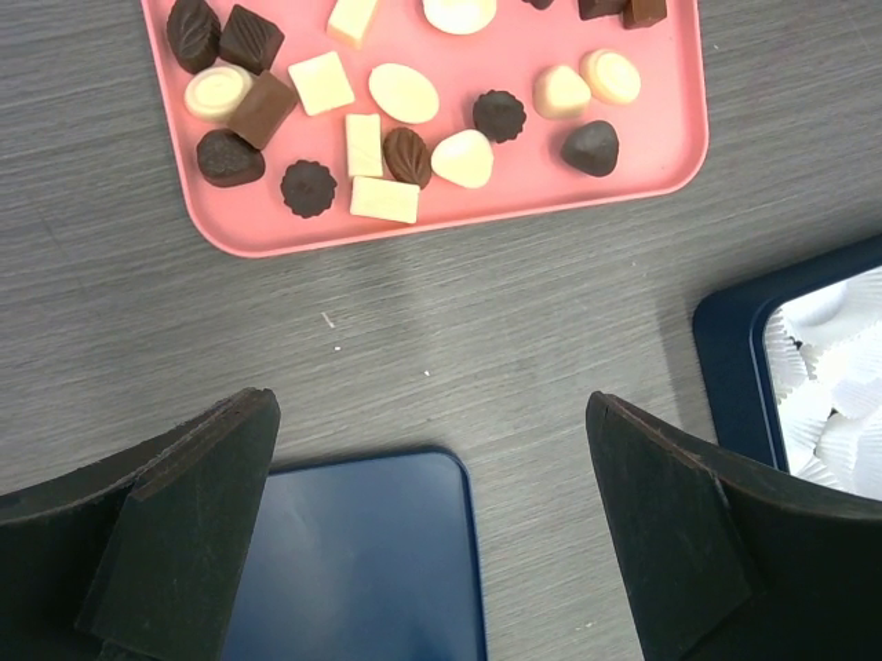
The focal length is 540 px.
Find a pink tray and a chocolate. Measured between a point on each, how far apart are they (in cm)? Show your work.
Pink tray: at (245, 221), depth: about 30.0 cm
Chocolate: at (252, 40), depth: about 27.5 cm
Gap in the image plane: about 8.9 cm
Depth gap = 30.0 - 27.5 = 2.5 cm
Distance = sqrt(gap in the image plane^2 + depth gap^2) = sqrt(8.9^2 + 2.5^2) = 9.2 cm
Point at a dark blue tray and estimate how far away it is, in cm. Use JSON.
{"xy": [731, 320], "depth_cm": 31.9}
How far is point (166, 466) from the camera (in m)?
0.090
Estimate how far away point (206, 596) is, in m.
0.104
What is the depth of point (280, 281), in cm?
30.9
